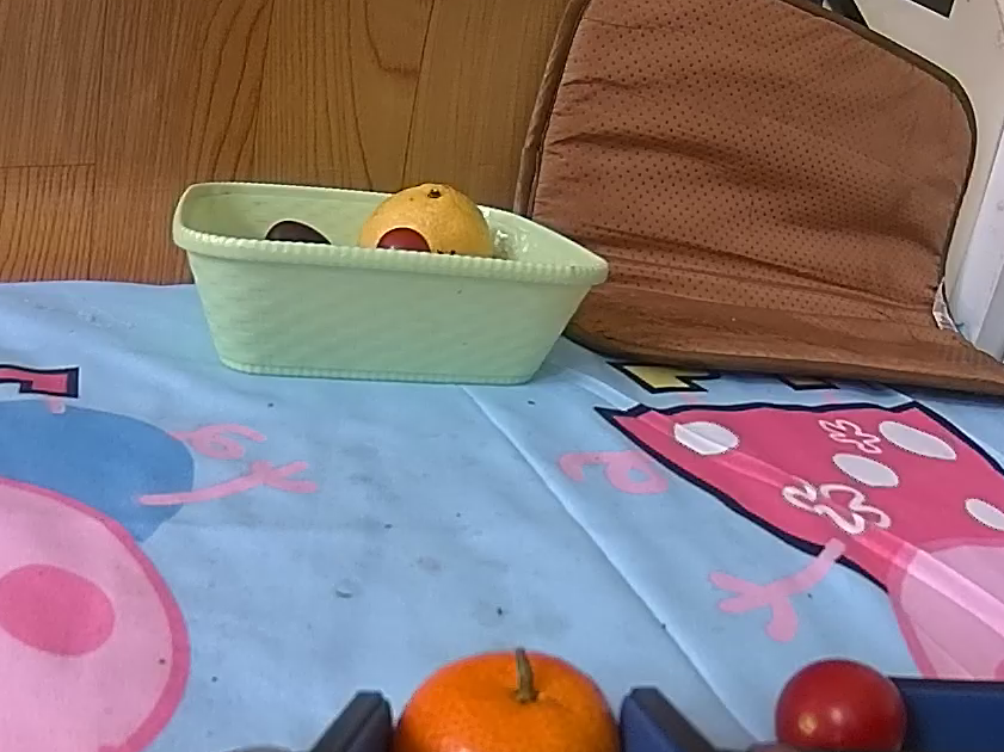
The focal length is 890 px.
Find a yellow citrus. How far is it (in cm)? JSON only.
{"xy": [427, 220], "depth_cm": 39.9}
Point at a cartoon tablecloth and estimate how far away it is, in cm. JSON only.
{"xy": [306, 546], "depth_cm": 22.9}
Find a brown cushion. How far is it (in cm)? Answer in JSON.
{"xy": [747, 188], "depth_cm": 54.5}
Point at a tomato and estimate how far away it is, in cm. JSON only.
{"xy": [842, 706], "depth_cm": 17.6}
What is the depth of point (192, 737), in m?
0.164
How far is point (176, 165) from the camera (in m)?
0.434
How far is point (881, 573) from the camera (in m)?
0.273
